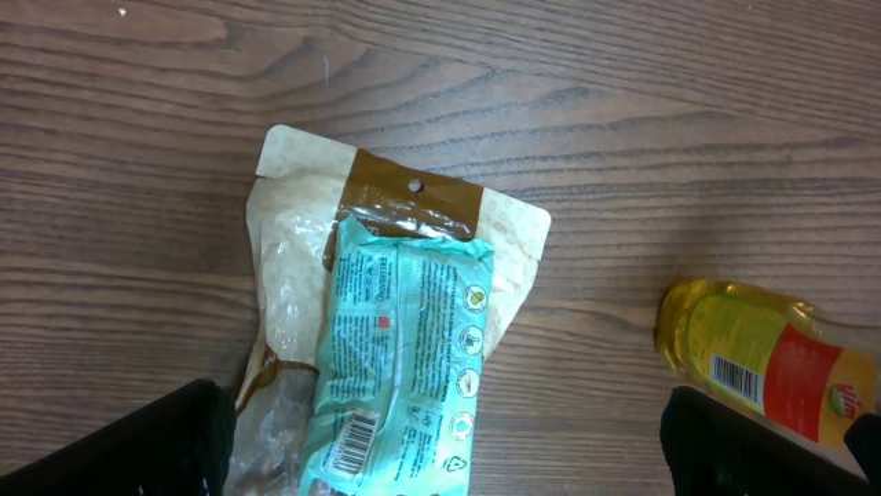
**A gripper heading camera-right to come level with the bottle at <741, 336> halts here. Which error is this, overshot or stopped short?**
Stopped short.

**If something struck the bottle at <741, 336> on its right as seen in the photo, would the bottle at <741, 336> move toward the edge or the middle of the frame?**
The middle.

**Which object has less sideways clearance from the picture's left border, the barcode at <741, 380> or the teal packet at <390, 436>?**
The teal packet.

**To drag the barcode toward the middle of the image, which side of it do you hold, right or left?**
Left.

